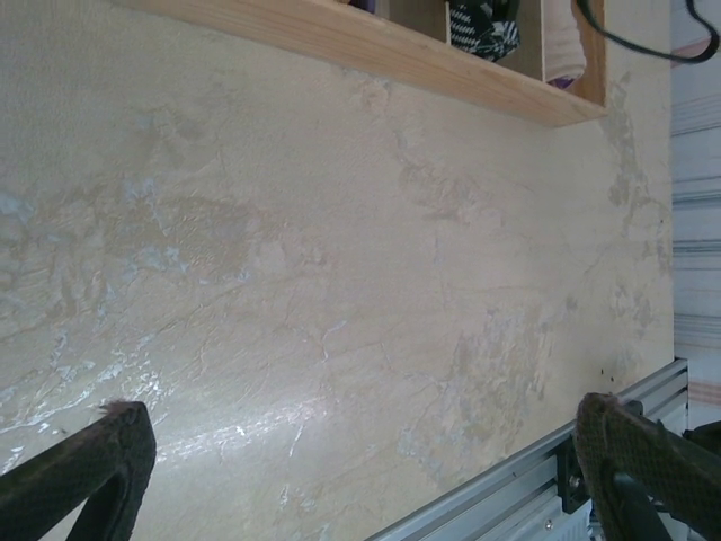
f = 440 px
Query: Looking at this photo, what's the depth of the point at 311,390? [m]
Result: ~0.257 m.
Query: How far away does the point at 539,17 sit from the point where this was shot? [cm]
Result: ~32.1 cm.
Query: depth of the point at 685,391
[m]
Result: ~0.684 m.
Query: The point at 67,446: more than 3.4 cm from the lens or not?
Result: Yes.
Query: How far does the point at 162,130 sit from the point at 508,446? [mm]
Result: ~363 mm.
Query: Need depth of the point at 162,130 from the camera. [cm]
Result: ~20.5 cm.
